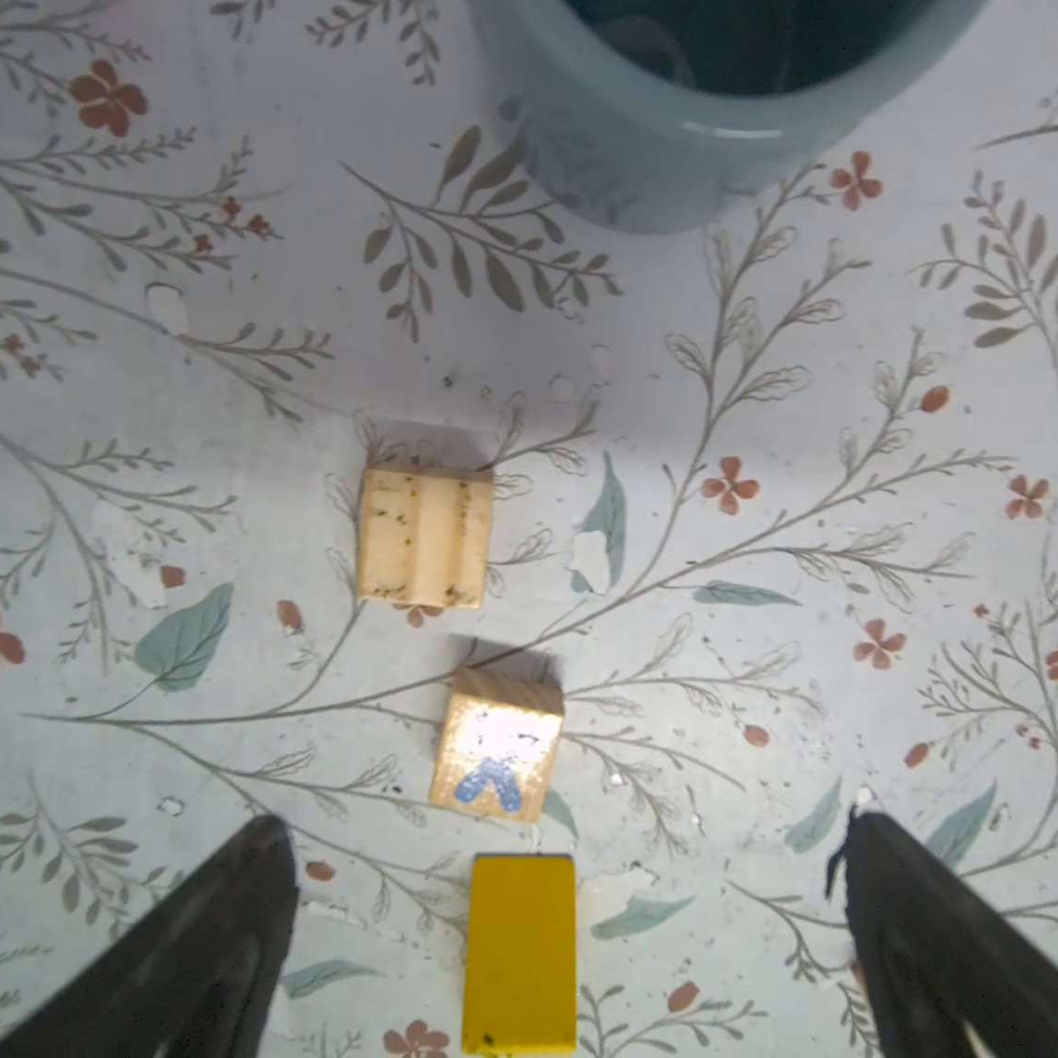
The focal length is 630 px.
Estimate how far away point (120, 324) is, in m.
0.149
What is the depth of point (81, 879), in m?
0.175
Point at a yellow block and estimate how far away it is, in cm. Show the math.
Position in the image: (521, 1001)
Edge pixels: (468, 955), (575, 955)
Size in the image = 575 - 468 = 107 px
Real size ≈ 2.9 cm
Depth = focal length * real size / size in the image = 630 * 2.9 / 107 = 17.1 cm
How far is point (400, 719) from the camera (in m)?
0.173
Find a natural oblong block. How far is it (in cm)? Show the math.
Position in the image: (428, 509)
Edge pixels: (418, 605), (429, 468)
Size in the image = sqrt((429 - 418)^2 + (605 - 468)^2) = 137 px
Real size ≈ 3.1 cm
Depth = focal length * real size / size in the image = 630 * 3.1 / 137 = 14.3 cm
